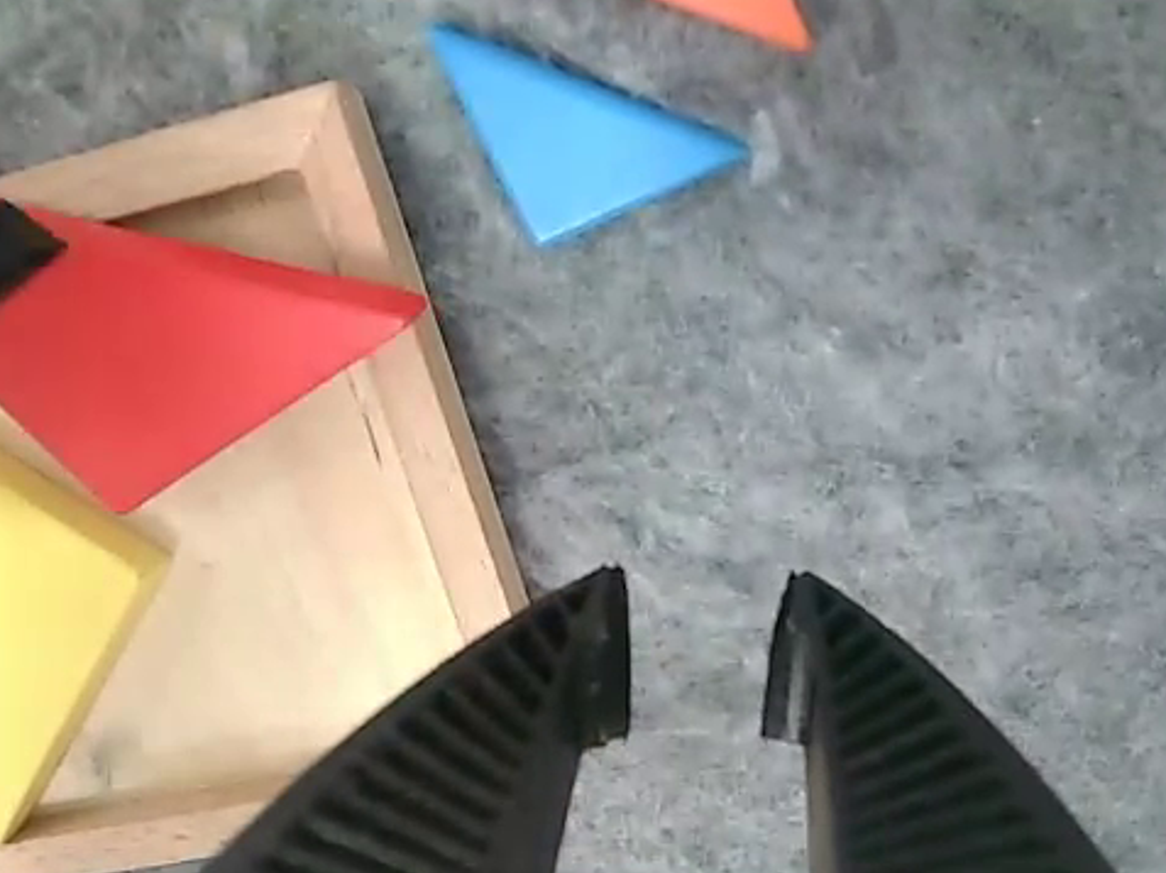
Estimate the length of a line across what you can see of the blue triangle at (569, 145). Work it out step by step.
Real size ~ 2.4 cm
Endpoints: (533, 238), (594, 81)
Size in pixels = sqrt((594 - 533)**2 + (238 - 81)**2) = 168 px
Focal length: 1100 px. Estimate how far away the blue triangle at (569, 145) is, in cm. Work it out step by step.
Distance = focal length * real size / size in pixels = 1100 * 2.4 / 168 = 15.7 cm
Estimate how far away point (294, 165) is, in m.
0.163
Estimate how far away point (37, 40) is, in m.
0.169
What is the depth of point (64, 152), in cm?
17.3
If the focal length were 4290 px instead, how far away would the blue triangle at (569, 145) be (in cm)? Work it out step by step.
Distance = focal length * real size / size in pixels = 4290 * 2.4 / 168 = 61.3 cm
